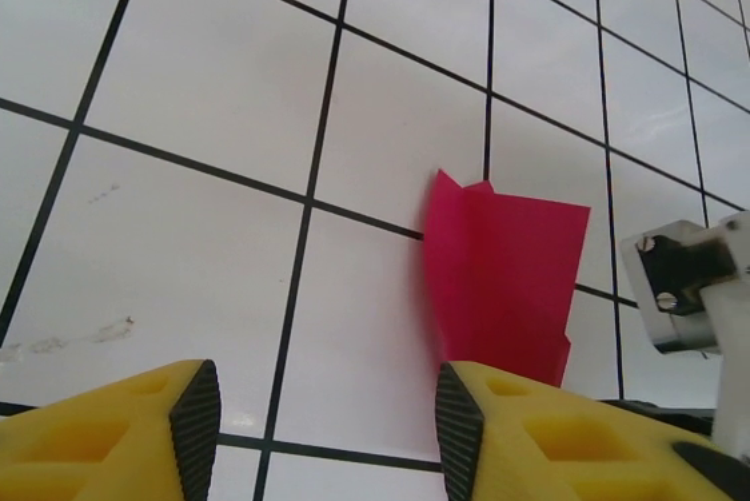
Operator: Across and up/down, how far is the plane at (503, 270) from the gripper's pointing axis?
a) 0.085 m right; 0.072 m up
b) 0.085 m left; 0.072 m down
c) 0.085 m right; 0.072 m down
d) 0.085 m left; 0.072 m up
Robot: c)
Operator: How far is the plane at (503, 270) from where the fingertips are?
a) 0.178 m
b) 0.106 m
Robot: a)
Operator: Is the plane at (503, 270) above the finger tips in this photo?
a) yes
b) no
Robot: a)
